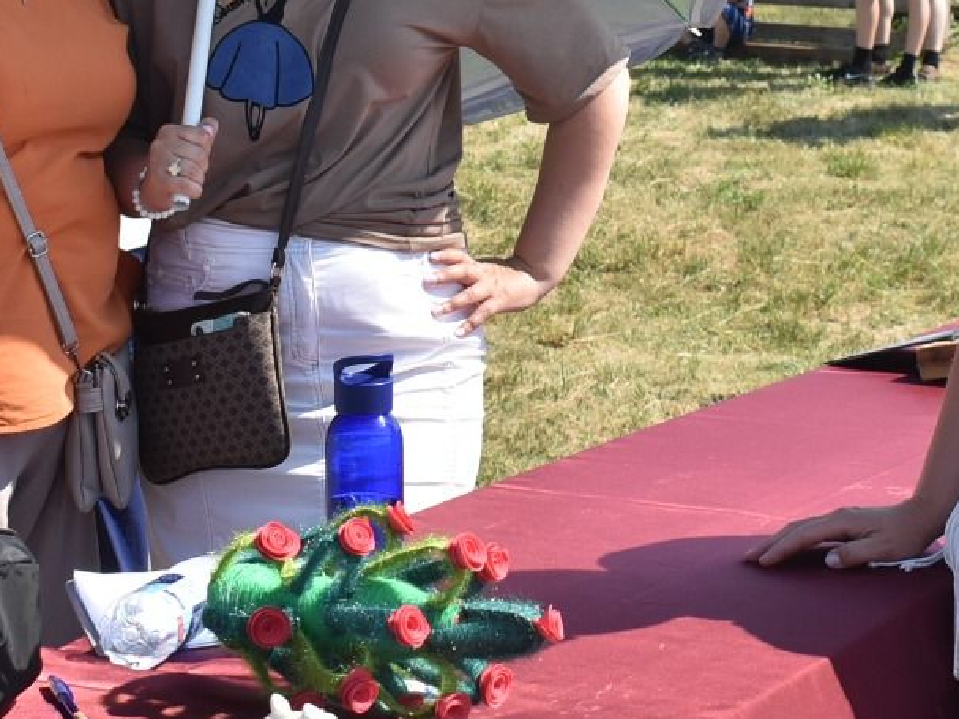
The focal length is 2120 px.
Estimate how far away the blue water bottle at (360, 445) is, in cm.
266.2
